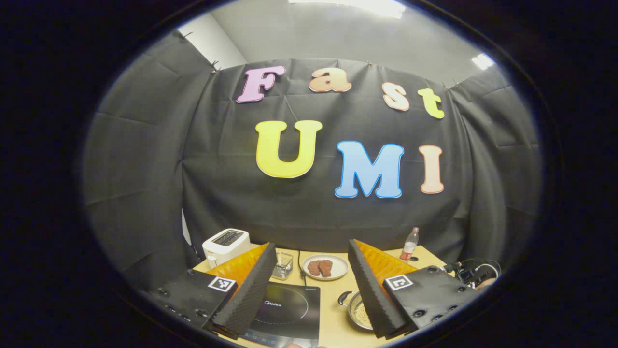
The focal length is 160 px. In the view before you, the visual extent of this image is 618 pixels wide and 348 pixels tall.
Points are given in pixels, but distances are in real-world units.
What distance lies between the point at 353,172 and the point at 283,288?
658 mm

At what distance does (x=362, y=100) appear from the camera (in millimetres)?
737

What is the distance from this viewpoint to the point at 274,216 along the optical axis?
2.514 ft

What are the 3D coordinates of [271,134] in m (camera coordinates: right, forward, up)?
(-0.196, 0.747, 0.240)

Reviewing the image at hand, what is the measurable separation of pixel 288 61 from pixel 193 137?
85.5cm

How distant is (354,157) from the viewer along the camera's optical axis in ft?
2.430

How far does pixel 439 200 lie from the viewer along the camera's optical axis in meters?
0.721

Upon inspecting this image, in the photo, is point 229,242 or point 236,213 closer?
point 229,242

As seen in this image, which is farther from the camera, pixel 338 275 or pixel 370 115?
pixel 370 115

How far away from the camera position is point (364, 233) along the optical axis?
2.508 feet

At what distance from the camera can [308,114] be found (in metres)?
0.755

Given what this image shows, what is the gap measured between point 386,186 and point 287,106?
728 millimetres

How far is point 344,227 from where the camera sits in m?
0.771

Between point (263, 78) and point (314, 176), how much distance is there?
0.808 m

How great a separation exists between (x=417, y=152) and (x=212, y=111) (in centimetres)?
128.5

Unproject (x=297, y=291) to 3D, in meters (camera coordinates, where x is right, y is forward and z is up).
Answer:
(-0.043, 0.380, -0.443)

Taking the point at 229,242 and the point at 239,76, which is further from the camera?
the point at 239,76

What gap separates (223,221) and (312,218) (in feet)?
1.704

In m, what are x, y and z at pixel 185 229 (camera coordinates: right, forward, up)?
(-0.837, 0.723, -0.413)

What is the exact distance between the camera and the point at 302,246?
0.784 metres

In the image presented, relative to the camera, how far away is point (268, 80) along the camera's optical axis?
78.7cm
